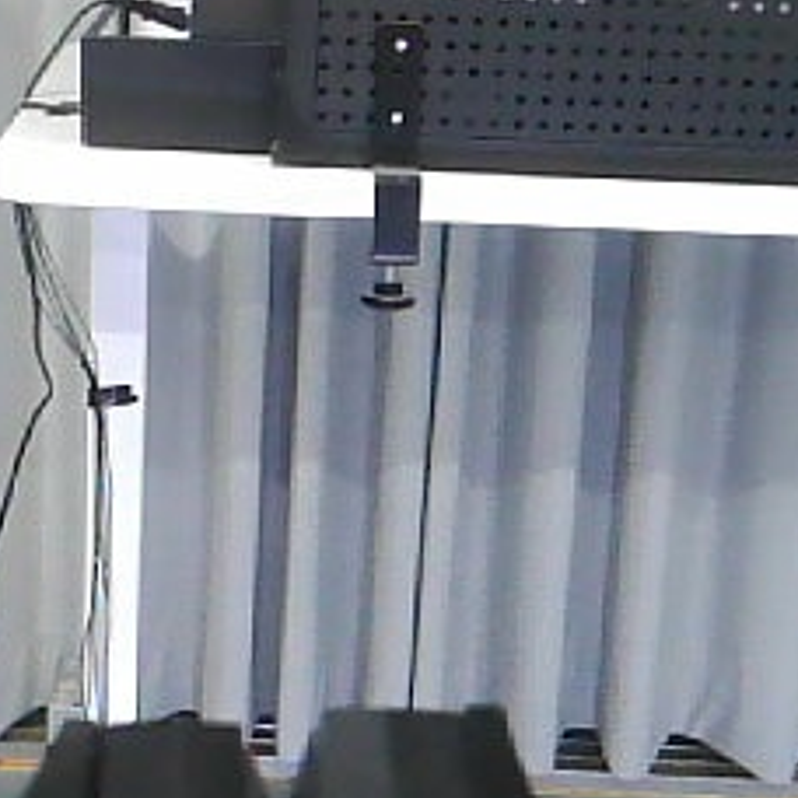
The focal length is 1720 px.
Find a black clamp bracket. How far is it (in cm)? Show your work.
Position in the image: (400, 47)
Edges: (388, 310), (403, 23)
Apparent size = sqrt((403 - 388)^2 + (310 - 23)^2) = 287 px
True size: about 17.8 cm
Distance from the camera = focal length * true size / apparent size = 1720 * 17.8 / 287 = 106.7 cm
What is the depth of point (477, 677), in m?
1.996
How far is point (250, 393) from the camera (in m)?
1.853
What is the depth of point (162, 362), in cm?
188.0
